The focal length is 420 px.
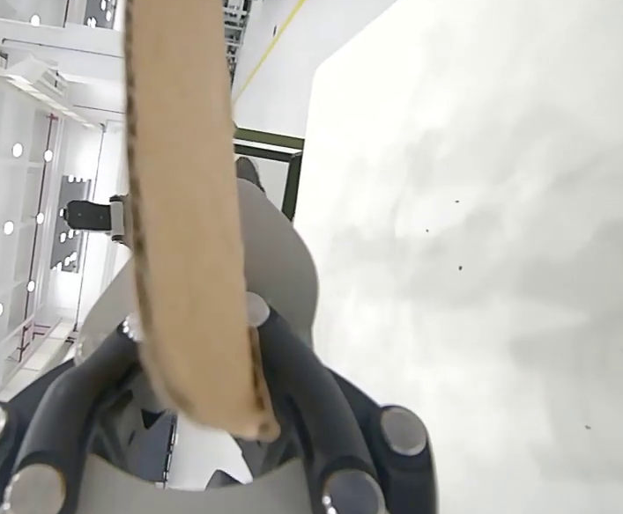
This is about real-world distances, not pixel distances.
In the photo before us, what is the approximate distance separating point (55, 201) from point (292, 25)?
5.294 m

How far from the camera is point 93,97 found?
5.774m

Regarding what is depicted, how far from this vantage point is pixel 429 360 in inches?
14.74

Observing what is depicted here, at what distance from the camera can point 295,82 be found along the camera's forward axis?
9.223 ft

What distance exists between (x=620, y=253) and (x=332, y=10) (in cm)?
250.0

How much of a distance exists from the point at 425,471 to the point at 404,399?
346 millimetres

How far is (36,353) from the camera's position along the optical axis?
5.877m

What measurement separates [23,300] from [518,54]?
24.382 ft

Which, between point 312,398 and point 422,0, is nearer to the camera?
point 312,398

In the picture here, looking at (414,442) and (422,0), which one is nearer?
(414,442)

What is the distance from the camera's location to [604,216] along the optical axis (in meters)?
0.242

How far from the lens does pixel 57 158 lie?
20.318 ft

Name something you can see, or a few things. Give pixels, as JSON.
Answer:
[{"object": "carton", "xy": [181, 158]}]

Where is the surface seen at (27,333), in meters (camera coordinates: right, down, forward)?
(-4.521, 1.278, 6.006)

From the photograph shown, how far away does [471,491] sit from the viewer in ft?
1.044

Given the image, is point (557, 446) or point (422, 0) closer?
point (557, 446)

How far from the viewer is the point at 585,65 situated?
0.825ft

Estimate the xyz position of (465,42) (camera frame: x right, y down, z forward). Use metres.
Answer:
(0.124, -0.174, 0.350)
